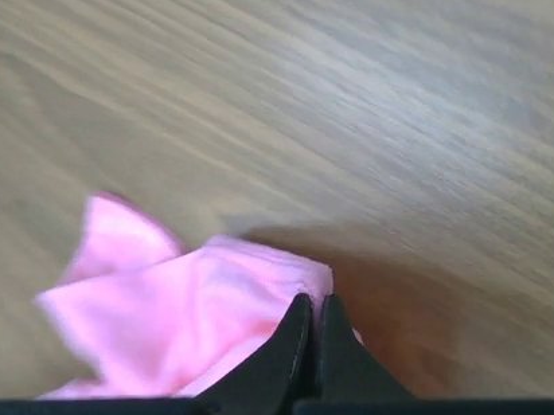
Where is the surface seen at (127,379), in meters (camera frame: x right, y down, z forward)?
(-0.071, 0.082, 0.258)

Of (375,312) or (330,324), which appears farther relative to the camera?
(375,312)

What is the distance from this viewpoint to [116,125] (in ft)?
0.95

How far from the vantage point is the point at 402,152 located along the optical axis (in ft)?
0.67

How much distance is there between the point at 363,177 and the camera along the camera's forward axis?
0.703 feet

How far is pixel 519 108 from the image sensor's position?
0.18m

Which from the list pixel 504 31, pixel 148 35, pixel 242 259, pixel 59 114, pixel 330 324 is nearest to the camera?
pixel 330 324

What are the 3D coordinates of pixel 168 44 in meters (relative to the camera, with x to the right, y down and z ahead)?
(-0.051, -0.078, 0.266)

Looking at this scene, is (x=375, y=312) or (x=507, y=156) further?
(x=375, y=312)

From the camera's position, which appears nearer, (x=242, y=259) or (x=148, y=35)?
(x=242, y=259)

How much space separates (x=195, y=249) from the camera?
26.5 centimetres

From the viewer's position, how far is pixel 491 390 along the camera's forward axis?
19.0cm

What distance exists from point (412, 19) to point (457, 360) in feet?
0.43

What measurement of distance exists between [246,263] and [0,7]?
229mm

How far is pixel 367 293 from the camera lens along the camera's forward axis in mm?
216

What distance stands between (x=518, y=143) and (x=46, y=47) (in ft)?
0.85

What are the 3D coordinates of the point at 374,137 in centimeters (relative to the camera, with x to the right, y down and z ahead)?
(3.9, -2.8, 21.1)

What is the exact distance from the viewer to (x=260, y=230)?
0.24 m

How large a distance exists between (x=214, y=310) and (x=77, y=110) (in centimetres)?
14.4

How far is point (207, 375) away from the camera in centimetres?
23.5

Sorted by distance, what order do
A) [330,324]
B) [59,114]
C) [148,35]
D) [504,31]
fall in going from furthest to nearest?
[59,114]
[148,35]
[504,31]
[330,324]

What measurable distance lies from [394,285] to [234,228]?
0.08m

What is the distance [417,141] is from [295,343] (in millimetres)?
120
